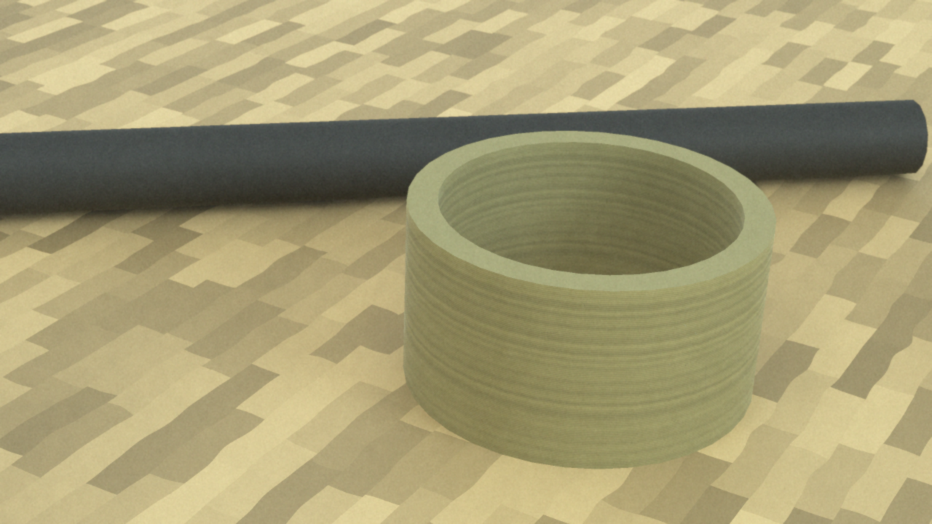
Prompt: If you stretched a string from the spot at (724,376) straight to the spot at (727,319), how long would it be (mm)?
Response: 17 mm

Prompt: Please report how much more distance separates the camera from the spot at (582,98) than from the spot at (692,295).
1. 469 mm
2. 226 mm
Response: 2

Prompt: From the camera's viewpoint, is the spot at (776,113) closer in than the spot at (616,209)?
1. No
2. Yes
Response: 1

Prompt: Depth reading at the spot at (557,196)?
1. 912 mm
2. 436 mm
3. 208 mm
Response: 2

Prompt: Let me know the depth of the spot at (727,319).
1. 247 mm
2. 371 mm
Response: 2

